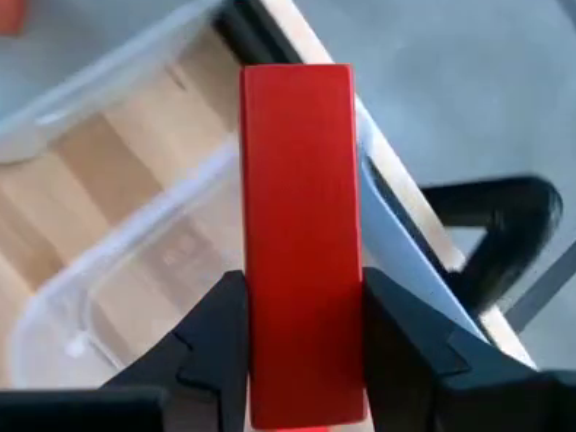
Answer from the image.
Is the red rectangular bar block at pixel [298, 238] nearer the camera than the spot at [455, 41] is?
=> yes
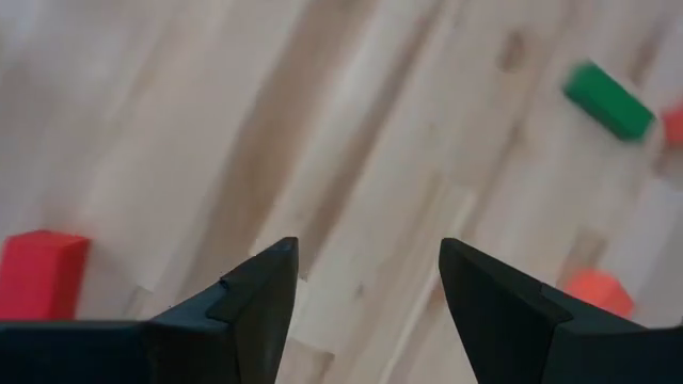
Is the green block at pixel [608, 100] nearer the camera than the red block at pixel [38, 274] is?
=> no
